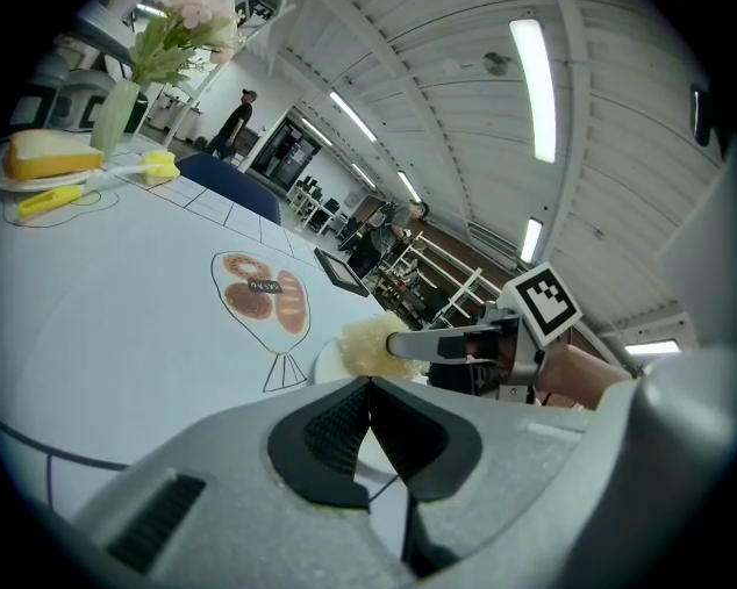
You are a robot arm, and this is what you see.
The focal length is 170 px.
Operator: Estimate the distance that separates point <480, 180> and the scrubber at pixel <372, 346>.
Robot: 345.5 cm.
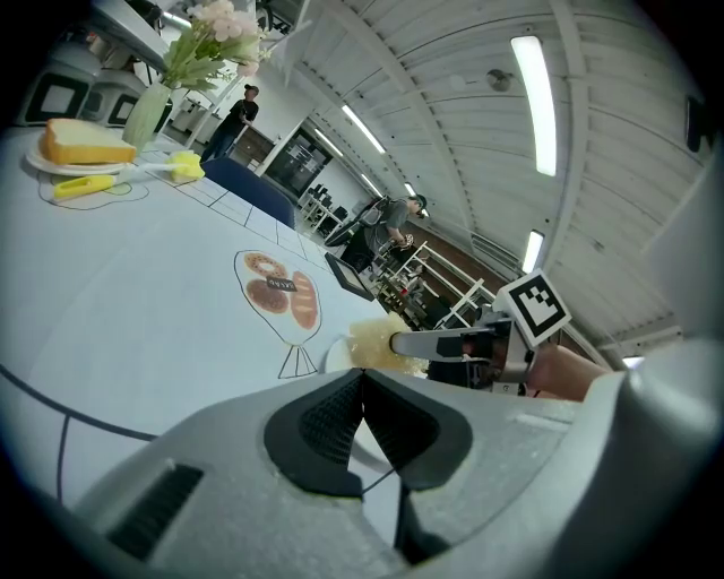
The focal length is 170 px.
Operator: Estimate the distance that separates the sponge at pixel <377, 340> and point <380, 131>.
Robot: 424.6 cm.
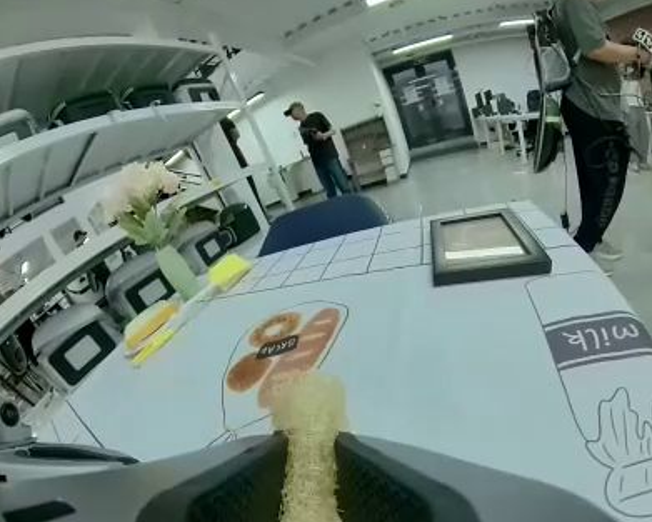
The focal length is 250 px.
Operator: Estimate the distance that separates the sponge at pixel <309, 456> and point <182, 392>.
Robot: 21.6 cm.
